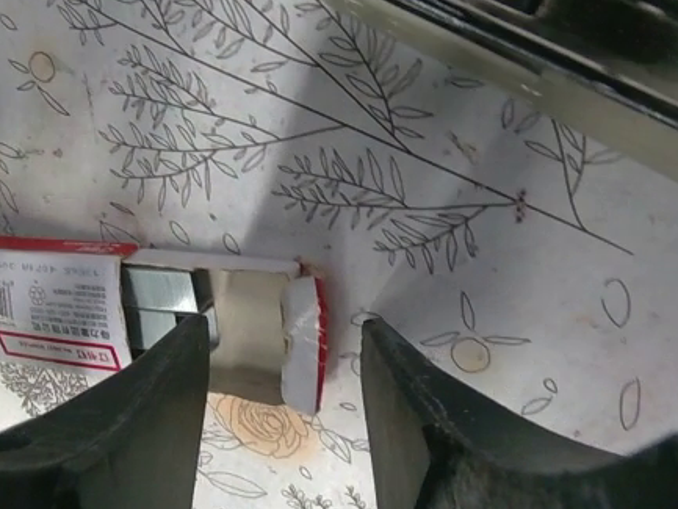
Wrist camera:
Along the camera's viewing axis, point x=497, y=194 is 13 centimetres out.
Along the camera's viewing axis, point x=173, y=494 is 10 centimetres out.
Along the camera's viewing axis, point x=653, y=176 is 12 centimetres out.
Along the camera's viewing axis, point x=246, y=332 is 16 centimetres out.
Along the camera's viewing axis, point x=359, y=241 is 14 centimetres out.
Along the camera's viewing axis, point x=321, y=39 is 13 centimetres out.
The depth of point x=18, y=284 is 17 centimetres.
